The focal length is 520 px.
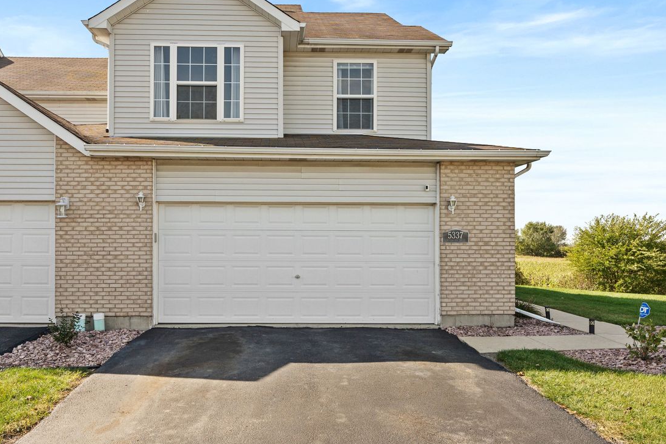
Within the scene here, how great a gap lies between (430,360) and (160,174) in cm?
607

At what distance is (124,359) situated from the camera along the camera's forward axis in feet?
25.5

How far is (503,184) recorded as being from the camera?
419 inches

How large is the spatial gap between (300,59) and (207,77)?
8.31 ft

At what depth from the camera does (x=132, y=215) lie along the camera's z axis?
983 cm

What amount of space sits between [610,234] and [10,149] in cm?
2286

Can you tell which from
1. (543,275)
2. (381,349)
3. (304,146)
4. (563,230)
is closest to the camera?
(381,349)

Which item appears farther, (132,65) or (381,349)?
(132,65)

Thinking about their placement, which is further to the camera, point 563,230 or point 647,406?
point 563,230

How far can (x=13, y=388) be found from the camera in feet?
20.4

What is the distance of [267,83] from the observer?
11553mm

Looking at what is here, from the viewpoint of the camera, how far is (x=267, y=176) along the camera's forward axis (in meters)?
10.3

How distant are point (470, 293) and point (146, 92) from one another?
809cm

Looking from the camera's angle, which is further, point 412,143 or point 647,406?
point 412,143

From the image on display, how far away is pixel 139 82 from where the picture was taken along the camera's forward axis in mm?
11216

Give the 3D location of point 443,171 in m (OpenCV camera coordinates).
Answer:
(2.18, -1.00, 10.55)

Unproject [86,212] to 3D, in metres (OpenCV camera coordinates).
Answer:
(-4.77, -0.19, 9.73)

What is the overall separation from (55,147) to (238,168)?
3562 mm

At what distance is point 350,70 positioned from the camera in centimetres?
1305

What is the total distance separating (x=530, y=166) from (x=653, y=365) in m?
4.25

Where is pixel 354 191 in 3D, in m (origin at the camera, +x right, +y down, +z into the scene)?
(0.41, -0.61, 10.44)

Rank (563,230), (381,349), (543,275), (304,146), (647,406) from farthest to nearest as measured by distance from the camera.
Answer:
(563,230)
(543,275)
(304,146)
(381,349)
(647,406)

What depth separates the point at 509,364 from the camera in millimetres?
7879
